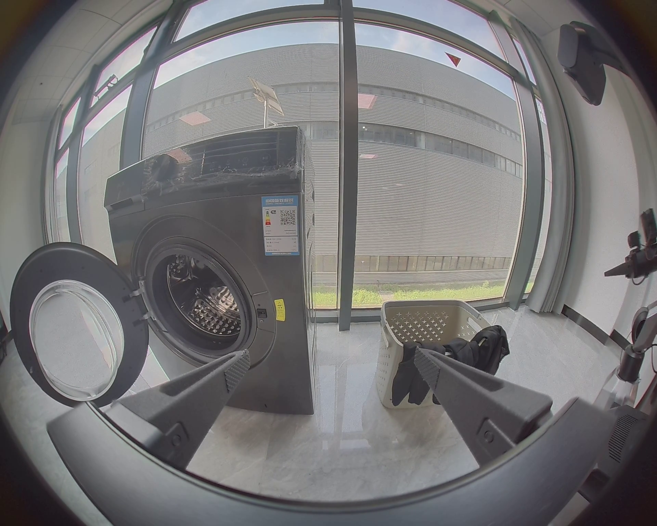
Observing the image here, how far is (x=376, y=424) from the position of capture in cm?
48.1

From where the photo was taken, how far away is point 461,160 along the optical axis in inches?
33.09

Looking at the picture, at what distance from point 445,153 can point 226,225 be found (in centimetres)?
118.3

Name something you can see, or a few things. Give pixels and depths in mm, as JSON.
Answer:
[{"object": "drum", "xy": [202, 305], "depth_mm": 487}]

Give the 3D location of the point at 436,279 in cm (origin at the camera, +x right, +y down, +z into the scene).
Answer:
(73.3, 11.2, 108.6)

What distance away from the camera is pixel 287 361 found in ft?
1.364

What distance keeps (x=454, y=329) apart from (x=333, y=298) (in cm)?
67.8

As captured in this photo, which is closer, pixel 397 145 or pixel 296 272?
pixel 296 272

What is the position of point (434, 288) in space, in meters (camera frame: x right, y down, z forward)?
(0.730, 0.173, 1.104)

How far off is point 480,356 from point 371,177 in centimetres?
91.8

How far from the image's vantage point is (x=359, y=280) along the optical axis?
3.515ft

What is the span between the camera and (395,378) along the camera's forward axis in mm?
414

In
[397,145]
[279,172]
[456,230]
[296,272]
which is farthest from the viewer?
[456,230]

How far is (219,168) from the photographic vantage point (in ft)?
0.878

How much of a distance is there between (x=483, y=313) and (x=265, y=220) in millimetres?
1582

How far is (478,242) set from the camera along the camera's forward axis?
101.1 centimetres

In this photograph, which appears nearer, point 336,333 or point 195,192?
point 195,192

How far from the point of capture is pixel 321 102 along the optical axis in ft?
2.458
